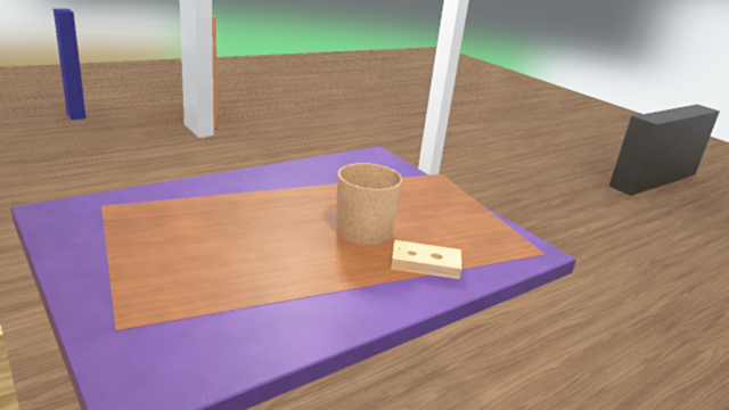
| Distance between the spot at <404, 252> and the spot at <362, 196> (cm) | 10.1 |
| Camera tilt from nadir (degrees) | 64 |
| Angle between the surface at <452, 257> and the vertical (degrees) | 90 |
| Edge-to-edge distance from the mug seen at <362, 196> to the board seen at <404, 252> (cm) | 2.3 |
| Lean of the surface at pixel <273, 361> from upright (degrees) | 90 |
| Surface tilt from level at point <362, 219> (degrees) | 87 |
